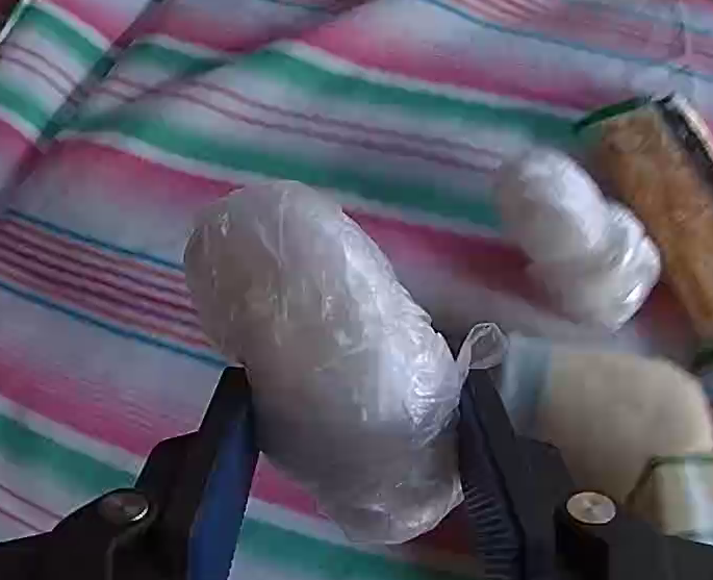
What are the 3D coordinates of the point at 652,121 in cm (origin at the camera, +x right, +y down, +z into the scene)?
(11.7, -6.4, 22.7)

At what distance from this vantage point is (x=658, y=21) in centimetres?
27.2

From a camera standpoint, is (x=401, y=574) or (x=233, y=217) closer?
(x=233, y=217)

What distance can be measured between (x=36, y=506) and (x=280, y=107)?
0.186m

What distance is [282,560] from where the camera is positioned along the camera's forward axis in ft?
0.626

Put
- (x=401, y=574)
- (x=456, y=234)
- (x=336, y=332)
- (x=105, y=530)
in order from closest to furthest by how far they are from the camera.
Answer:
1. (x=105, y=530)
2. (x=336, y=332)
3. (x=401, y=574)
4. (x=456, y=234)

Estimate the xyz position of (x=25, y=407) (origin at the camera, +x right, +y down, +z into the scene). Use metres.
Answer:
(-0.121, 0.046, 0.210)

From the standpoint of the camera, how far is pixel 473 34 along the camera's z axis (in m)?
0.273

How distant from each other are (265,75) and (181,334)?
0.115 metres

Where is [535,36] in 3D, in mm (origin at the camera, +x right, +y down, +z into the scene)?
(84, -115, 271)

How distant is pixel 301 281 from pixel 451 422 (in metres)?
0.036

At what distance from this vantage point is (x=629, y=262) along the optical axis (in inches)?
7.77

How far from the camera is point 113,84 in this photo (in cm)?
26.8

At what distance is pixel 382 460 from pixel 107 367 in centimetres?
14.7

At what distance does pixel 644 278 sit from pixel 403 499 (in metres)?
0.136

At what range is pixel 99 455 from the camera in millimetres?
205

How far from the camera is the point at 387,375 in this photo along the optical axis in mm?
104

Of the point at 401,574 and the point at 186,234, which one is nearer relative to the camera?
the point at 401,574

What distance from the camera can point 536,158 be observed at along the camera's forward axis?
0.205 meters

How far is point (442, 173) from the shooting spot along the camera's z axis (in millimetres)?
245

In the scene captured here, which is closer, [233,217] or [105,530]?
[105,530]

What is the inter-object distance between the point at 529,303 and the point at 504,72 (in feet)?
0.356

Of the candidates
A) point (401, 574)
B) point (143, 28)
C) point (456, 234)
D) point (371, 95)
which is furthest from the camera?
point (143, 28)
